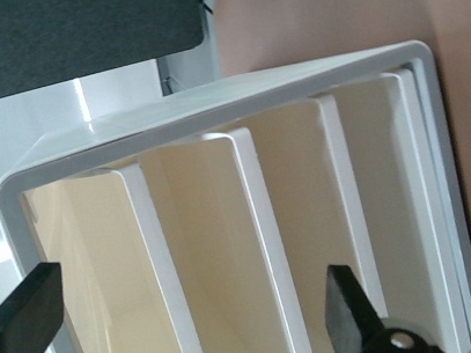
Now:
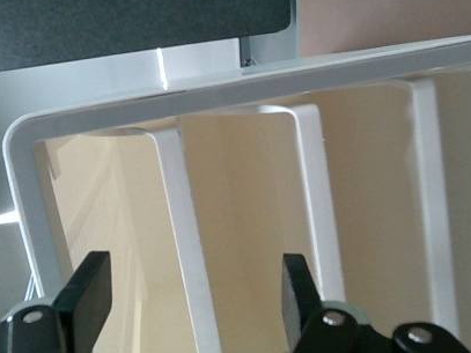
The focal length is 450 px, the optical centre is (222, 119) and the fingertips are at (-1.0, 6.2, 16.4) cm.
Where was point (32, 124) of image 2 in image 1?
[18, 178]
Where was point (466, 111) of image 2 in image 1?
[362, 114]
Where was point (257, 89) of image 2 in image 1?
[199, 122]
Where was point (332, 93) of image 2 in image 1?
[258, 116]
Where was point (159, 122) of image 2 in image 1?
[122, 160]
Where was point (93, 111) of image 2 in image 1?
[68, 160]
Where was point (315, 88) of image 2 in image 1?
[245, 114]
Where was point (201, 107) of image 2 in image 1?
[156, 143]
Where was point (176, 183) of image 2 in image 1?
[144, 208]
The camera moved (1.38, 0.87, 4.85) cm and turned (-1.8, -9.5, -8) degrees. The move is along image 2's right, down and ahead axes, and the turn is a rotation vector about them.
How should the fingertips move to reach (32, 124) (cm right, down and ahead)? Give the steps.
Same point in image 1: (18, 178)
Lens distortion: small
Corrected for the turn = (18, 178) rotated by (1.8, 9.5, 8) degrees = (98, 139)
Disparity in x = 98 - 32 = 66 px
Pixels from centre = 98 - 222 = -124 px
Depth = (focal length * move right - pixels from centre * move ahead) / disparity = (450 * 1.38 - (-124) * 4.85) / 66 = (621 - (-601.4)) / 66 = 1222.4 / 66 = 18.5 cm
Right of the camera = (x - centre x) * depth / focal length = (32 - 222) * 18.5 / 450 = -7.8 cm
Down from the camera = (y - centre y) * depth / focal length = (124 - 119) * 18.5 / 450 = 0.2 cm
From the fingertips = (right, down, depth) - fingertips = (-7.8, 0.2, 18.5) - (-1.0, 6.2, 16.4) = (-6.8, -6.0, 2.1) cm
Would closing now pinch that exact spot? no
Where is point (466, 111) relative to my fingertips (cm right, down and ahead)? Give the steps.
Same point in image 1: (362, 114)
Lens distortion: small, but the shift is too small to rely on once the turn is undone
Estimated depth: about 25.7 cm
Right of the camera: about 14.1 cm
Down from the camera: about -0.5 cm
From the fingertips = (right, down, depth) - fingertips = (14.1, -0.5, 25.7) - (-1.0, 6.2, 16.4) = (15.1, -6.7, 9.3) cm
Would closing now pinch that exact spot? no
